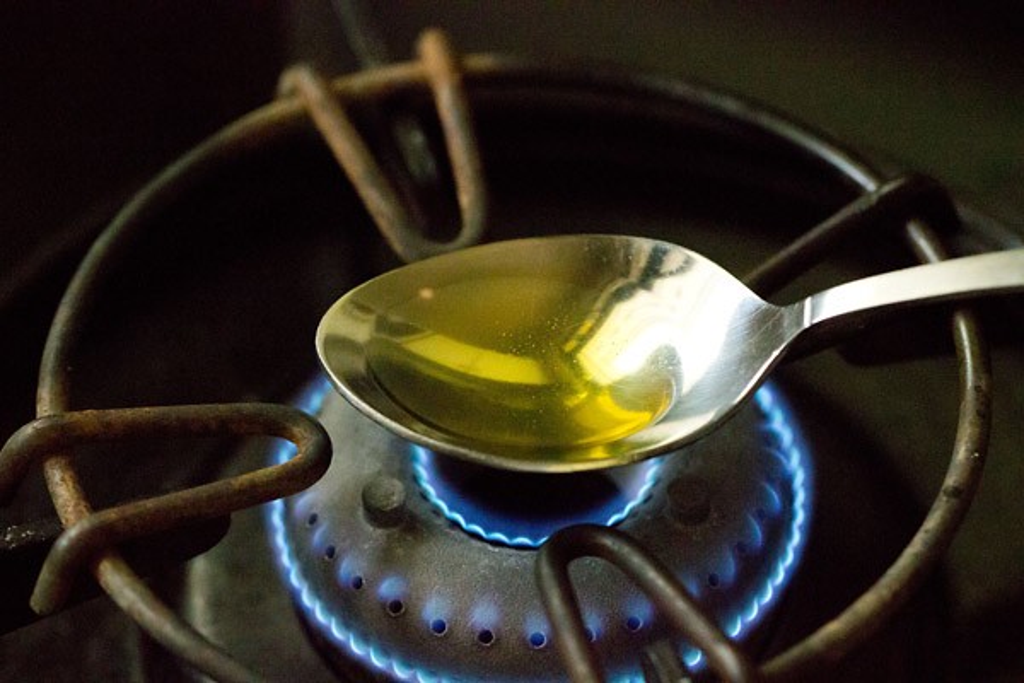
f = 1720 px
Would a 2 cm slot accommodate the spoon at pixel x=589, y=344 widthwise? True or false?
false
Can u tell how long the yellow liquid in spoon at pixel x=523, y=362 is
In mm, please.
49 mm
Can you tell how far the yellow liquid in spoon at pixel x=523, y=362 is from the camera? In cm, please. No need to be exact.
27 cm
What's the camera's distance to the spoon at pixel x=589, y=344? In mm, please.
271 mm
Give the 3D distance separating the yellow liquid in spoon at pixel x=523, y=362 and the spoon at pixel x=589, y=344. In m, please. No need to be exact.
0.01 m
